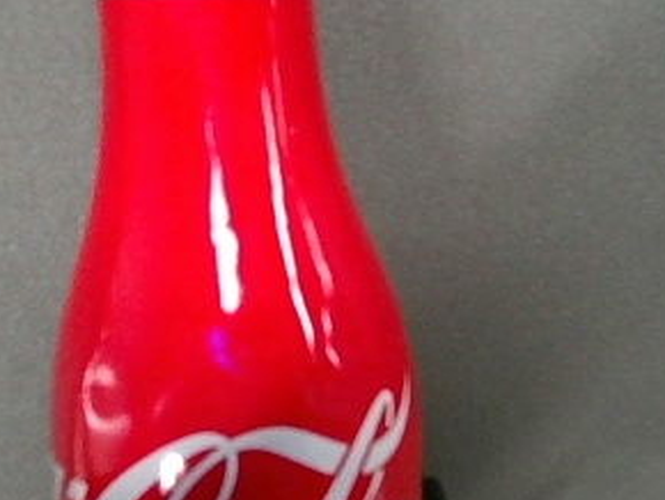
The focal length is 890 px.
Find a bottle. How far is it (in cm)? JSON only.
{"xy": [239, 420], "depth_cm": 9.5}
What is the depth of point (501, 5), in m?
0.14
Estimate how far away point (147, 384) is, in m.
0.10
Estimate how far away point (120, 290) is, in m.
0.10
